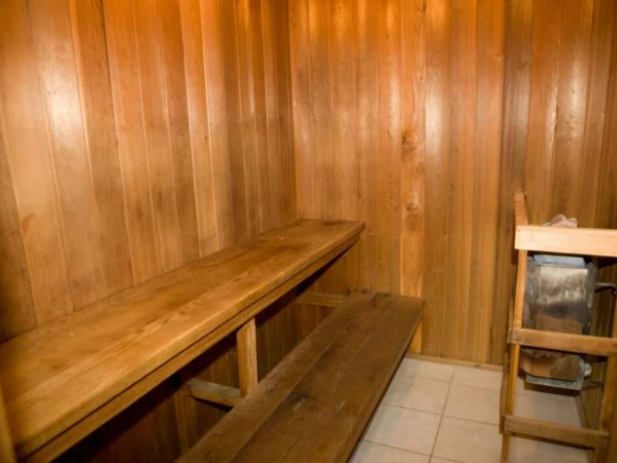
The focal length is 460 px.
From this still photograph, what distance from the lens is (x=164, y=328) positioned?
4.72ft

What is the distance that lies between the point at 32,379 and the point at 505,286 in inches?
99.0

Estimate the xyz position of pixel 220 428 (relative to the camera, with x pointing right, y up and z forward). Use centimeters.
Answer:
(-33, -73, 170)

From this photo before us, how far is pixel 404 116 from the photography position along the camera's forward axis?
2829mm

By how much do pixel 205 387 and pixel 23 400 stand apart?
1.14m

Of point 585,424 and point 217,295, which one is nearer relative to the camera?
point 217,295

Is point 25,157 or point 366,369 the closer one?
point 25,157

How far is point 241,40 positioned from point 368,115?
912 mm

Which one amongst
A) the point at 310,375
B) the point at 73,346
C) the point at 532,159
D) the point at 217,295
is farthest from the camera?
the point at 532,159

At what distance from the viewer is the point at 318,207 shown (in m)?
3.17

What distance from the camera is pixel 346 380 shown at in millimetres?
2021

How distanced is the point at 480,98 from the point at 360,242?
1177mm

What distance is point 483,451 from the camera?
2.17 meters

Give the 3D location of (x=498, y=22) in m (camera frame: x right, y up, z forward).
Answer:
(1.07, 1.17, 2.53)

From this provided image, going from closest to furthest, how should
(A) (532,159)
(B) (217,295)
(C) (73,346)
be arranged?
(C) (73,346) < (B) (217,295) < (A) (532,159)

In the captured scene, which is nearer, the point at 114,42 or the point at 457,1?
the point at 114,42

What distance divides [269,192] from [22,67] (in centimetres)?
159

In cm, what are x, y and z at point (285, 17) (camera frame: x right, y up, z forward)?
(-14, 138, 295)

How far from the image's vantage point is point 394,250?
3.05m

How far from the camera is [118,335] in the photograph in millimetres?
1399

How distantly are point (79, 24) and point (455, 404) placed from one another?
2.53 metres

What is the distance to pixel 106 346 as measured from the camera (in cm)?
133

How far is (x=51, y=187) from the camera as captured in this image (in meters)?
1.54
